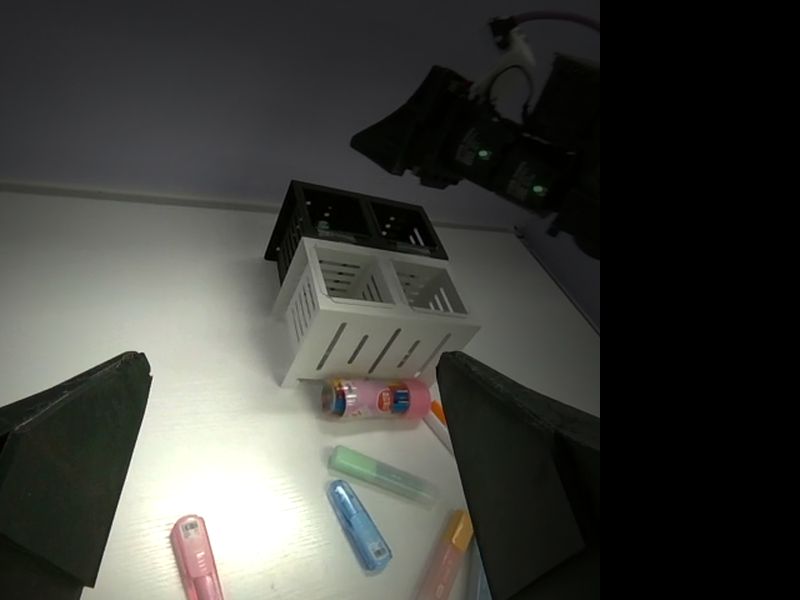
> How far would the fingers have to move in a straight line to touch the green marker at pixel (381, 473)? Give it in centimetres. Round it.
Distance is 38 cm.
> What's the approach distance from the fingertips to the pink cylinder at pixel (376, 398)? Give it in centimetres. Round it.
Estimated 17 cm.
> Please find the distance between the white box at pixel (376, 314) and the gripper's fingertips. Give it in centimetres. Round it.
Around 33 cm to the white box at pixel (376, 314).
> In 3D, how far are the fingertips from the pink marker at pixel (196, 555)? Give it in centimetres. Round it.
Distance is 31 cm.
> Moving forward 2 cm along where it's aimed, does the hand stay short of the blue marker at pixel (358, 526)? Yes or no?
Yes.
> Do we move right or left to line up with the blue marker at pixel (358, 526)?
It's right for the blue marker at pixel (358, 526).
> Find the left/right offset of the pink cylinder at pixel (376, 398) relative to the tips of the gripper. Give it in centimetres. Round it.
8 cm to the right to line up with the pink cylinder at pixel (376, 398).
